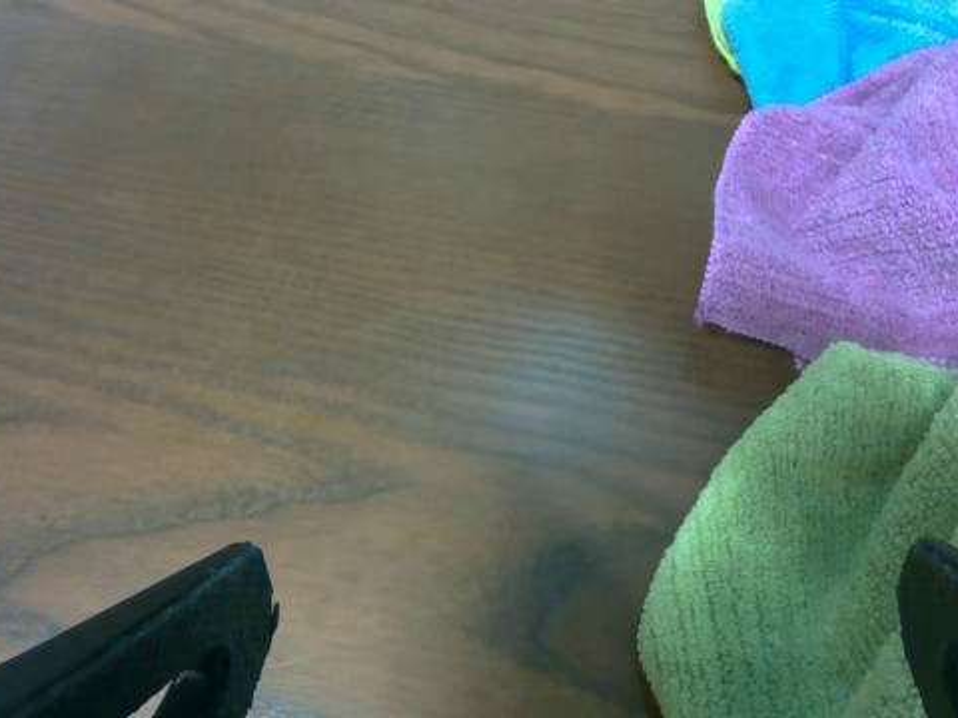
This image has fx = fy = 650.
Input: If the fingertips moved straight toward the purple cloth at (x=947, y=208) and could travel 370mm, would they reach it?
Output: Yes
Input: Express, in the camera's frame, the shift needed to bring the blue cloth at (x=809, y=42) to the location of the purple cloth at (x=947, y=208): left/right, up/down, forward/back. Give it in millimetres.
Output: Right: 10mm, down: 88mm and back: 82mm
